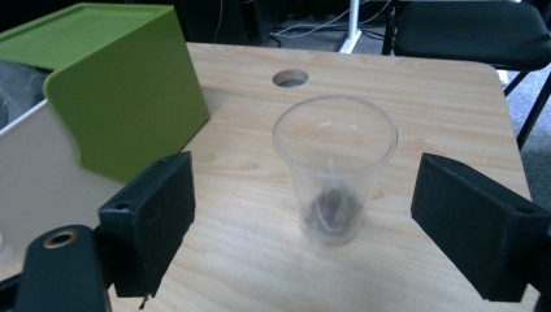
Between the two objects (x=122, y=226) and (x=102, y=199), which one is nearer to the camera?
(x=122, y=226)

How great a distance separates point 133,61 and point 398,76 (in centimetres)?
30.6

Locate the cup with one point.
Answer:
(335, 168)

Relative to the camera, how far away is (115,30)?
24.1 centimetres

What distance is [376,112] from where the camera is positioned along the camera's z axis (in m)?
0.18

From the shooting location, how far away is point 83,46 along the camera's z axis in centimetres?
21.9

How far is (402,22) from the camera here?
868mm

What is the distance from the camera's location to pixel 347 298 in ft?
0.61

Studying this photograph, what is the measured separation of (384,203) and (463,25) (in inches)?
32.94

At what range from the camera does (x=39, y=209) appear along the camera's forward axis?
191 millimetres

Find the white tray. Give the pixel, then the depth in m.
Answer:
(39, 161), 0.185 m

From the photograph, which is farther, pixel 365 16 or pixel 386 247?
pixel 365 16

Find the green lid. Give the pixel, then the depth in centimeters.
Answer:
[111,72], 21.4 centimeters

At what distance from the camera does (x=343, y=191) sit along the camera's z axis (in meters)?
0.16

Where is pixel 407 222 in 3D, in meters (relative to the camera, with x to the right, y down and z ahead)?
(0.103, 0.052, 0.218)

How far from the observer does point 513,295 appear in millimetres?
65

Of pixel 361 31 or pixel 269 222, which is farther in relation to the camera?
pixel 361 31

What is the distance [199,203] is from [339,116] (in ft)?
0.48

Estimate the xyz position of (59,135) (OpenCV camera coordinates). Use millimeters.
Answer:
(-148, -14, 192)

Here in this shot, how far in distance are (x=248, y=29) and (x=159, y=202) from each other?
5.692 feet
